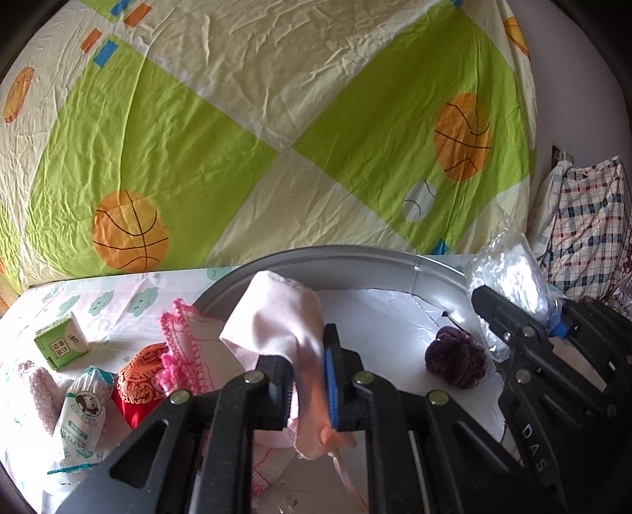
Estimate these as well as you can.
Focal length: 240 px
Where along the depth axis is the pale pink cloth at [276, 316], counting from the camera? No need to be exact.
11 cm.

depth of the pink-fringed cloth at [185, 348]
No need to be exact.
12 cm.

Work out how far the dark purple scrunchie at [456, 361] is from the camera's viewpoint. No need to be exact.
16 cm.

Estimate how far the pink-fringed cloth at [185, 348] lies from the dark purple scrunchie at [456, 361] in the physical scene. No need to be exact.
20 cm.

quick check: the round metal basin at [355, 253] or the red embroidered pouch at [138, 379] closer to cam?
The red embroidered pouch.

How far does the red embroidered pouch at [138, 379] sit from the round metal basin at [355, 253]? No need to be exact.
25 cm.

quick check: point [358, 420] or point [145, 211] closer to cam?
Point [358, 420].

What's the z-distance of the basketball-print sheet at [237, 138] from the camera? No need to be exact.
26 cm.

